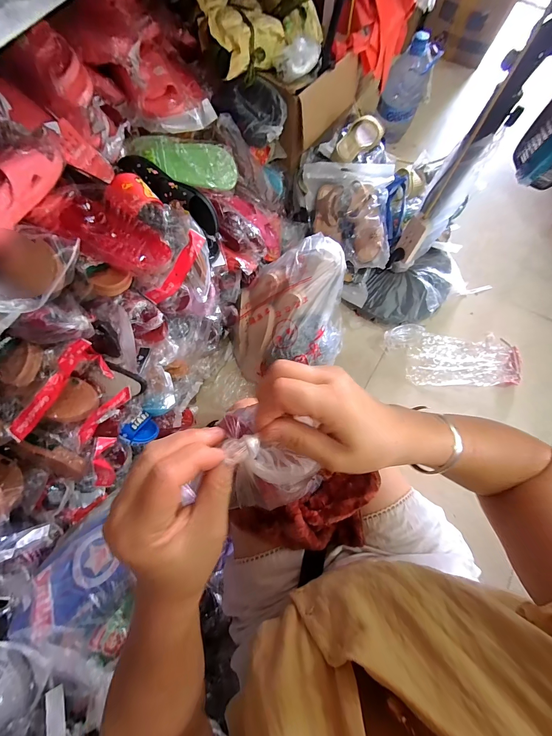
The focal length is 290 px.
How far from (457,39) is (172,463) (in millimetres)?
2051

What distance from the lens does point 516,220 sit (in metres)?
1.123

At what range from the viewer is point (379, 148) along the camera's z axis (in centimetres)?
95.5

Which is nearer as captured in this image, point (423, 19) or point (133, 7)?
point (133, 7)

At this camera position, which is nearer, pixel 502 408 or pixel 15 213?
pixel 15 213

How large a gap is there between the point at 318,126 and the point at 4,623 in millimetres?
1381

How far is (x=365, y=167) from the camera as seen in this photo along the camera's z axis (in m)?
0.908

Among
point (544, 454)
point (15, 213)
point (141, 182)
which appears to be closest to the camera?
point (544, 454)

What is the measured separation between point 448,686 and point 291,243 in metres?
0.995

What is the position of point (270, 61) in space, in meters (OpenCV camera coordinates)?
(-0.015, -0.803, 0.755)

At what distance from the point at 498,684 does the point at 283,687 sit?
15.5 centimetres

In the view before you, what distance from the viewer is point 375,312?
101.4cm

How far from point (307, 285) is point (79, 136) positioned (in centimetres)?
61.6

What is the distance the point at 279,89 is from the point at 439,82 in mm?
1054

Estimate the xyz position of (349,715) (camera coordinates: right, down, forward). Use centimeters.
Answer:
(5.1, 24.0, 19.9)

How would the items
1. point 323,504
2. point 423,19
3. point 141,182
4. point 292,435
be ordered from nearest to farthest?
point 292,435, point 323,504, point 141,182, point 423,19

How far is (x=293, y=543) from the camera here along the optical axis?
422 mm

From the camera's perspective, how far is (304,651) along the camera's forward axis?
0.260 m

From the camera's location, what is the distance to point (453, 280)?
1.035 meters

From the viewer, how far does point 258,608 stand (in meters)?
0.416

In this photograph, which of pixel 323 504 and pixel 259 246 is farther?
pixel 259 246

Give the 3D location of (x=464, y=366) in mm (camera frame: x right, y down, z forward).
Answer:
(637, -5, 977)

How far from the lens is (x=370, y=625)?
242mm
